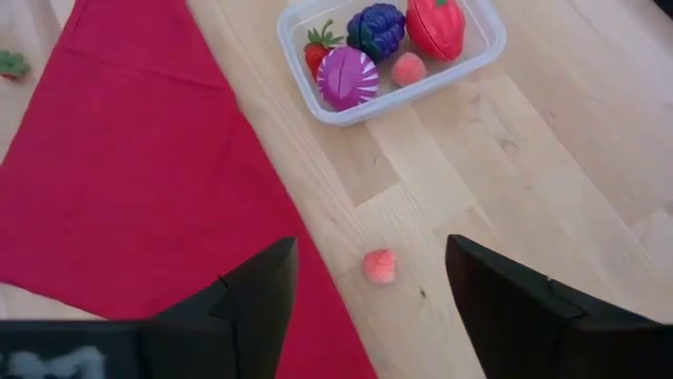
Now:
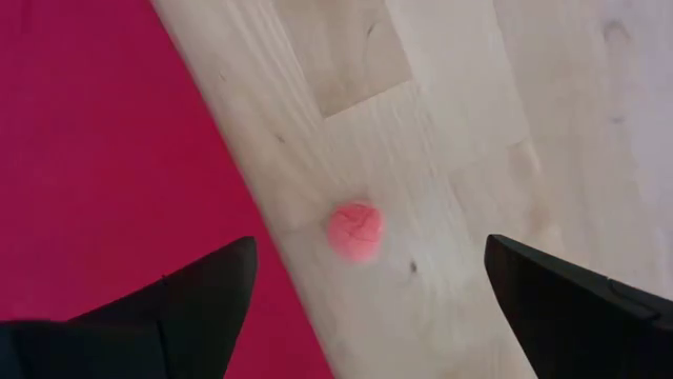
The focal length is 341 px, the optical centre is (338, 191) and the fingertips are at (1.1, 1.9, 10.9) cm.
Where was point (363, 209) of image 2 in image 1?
[382, 255]
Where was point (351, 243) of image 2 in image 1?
[378, 276]
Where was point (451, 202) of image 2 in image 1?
[438, 247]
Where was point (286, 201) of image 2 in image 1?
[338, 256]
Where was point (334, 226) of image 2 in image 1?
[367, 267]
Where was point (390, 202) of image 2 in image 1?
[399, 250]
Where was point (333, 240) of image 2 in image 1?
[367, 276]
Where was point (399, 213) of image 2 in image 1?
[405, 256]
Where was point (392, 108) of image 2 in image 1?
[392, 198]
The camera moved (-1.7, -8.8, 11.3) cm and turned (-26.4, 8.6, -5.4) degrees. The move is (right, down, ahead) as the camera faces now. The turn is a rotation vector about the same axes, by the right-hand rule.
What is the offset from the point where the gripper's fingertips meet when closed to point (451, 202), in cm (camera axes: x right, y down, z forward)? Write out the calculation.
In image 1: (438, 247)
Lens distortion: small
With the camera's turn undone = (438, 247) rotated by (26.4, -8.6, 5.4) degrees = (387, 94)
Disparity in y = 94 − 202 = -108 px
Pixels from centre = 94 − 191 = -97 px
Depth = (focal length × move down − pixels from centre × move ahead) ÷ disparity = (341 × (-8.8) − (-97) × 11.3) ÷ (-108) = (-3000.8 − (-1096.1)) ÷ (-108) = -1904.7 ÷ (-108) = 17.6 cm
Right of the camera = (x − centre x) × depth ÷ focal length = (451 − 338) × 17.6 ÷ 341 = 5.8 cm
Down from the camera = (y − centre y) × depth ÷ focal length = (202 − 191) × 17.6 ÷ 341 = 0.6 cm
Offset = (right, down, depth) − fingertips = (5.8, 0.6, 17.6) − (1.1, 1.9, 10.9) = (4.7, -1.3, 6.7) cm
Between the fingers? no
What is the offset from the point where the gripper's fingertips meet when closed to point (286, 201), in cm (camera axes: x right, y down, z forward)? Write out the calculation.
In image 1: (338, 256)
Lens distortion: small
With the camera's turn undone = (338, 256) rotated by (26.4, -8.6, 5.4) degrees = (286, 93)
Disparity in y = 93 − 201 = -108 px
Pixels from centre = 93 − 191 = -98 px
Depth = (focal length × move down − pixels from centre × move ahead) ÷ disparity = (341 × (-8.8) − (-98) × 11.3) ÷ (-108) = (-3000.8 − (-1107.4)) ÷ (-108) = -1893.4 ÷ (-108) = 17.5 cm
Right of the camera = (x − centre x) × depth ÷ focal length = (286 − 338) × 17.5 ÷ 341 = -2.7 cm
Down from the camera = (y − centre y) × depth ÷ focal length = (201 − 191) × 17.5 ÷ 341 = 0.5 cm
Offset = (right, down, depth) − fingertips = (-2.7, 0.5, 17.5) − (1.1, 1.9, 10.9) = (-3.8, -1.4, 6.6) cm
Between the fingers? no
